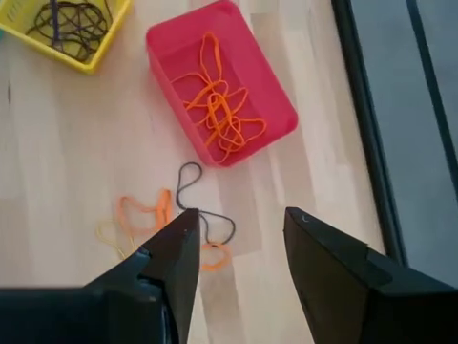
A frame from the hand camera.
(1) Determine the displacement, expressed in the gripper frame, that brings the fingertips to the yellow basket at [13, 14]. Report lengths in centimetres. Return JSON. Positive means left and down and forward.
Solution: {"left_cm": 23.2, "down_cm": -10.1, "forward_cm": 29.1}
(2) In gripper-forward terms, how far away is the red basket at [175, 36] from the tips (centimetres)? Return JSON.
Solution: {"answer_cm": 33.3}
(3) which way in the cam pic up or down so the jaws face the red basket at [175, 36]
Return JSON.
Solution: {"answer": "up"}
